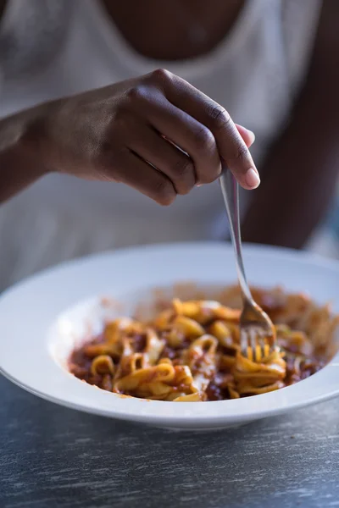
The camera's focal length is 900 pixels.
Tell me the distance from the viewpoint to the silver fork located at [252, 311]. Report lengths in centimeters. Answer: 64.1cm.
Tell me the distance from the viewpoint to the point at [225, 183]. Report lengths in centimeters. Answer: 58.3cm.
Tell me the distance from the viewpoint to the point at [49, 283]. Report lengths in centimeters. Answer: 73.0cm.
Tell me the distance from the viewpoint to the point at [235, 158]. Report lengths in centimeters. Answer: 55.6cm.
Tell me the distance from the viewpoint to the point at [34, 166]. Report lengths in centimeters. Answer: 65.1cm.
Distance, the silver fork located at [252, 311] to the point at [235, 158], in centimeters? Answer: I'd say 13.3cm.
